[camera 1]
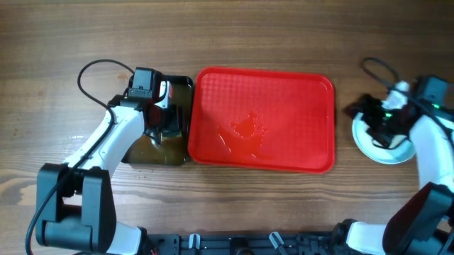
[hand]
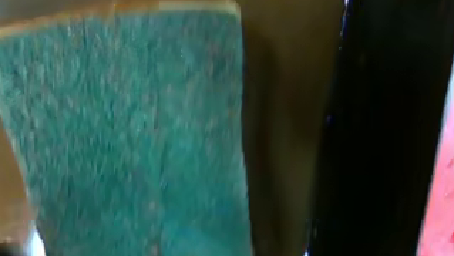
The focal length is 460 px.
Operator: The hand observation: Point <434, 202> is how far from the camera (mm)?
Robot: Roughly 153mm from the viewpoint.
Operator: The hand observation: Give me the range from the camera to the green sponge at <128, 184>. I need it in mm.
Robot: I'd say 100mm.
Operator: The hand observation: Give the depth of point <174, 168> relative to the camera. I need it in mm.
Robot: That's 102mm.
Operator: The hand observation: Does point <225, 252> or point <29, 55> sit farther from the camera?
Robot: Probably point <225, 252>.
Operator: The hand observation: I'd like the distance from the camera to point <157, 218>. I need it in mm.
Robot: Depth: 104mm.
